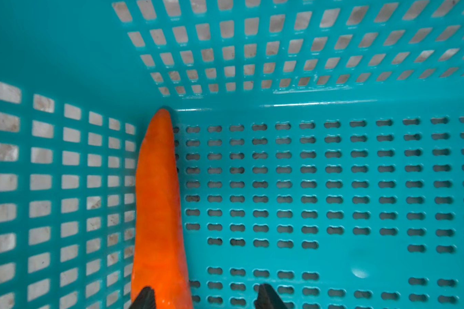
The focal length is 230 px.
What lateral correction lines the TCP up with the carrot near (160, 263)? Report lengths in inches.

Just about 1.0 in left.

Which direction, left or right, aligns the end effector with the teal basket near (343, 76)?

That's right.

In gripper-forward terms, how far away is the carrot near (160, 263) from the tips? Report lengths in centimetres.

Estimated 3.7 cm.

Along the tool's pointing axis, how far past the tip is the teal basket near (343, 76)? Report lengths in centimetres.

7.9 cm ahead.

